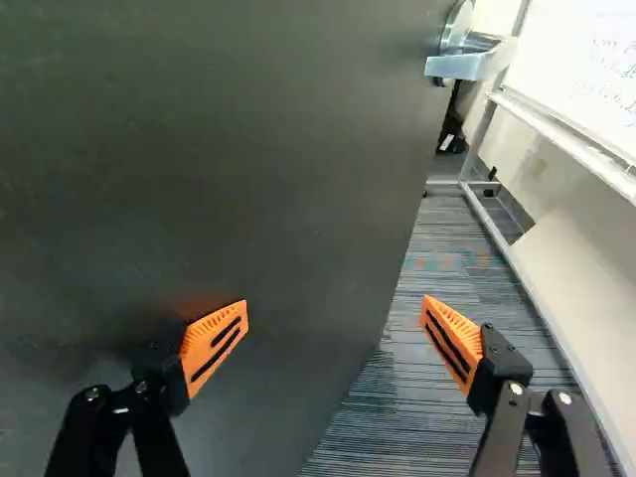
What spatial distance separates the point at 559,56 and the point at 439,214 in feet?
3.034

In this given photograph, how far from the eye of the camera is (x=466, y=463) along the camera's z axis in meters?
0.754

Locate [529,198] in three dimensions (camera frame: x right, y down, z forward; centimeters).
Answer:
(124.5, -31.6, 143.6)

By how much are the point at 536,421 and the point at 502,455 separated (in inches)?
1.38

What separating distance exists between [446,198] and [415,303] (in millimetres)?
1003

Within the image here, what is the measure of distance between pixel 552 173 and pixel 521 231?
0.365 m

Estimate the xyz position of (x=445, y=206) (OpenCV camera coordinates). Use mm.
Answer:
(858, -313, 1704)

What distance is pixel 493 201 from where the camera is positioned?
171.8 centimetres

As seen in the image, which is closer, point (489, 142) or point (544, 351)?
point (544, 351)

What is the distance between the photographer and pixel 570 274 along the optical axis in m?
0.976

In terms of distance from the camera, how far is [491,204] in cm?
169.6

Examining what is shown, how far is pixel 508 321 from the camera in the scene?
108.3cm

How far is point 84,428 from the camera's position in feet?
0.280

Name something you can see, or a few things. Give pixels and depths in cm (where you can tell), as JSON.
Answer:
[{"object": "floor", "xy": [397, 407], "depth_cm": 87.1}, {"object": "door handle", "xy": [457, 67]}]

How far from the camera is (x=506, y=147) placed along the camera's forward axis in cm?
165.6

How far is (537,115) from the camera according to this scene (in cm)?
101.4

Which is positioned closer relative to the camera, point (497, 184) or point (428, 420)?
point (428, 420)
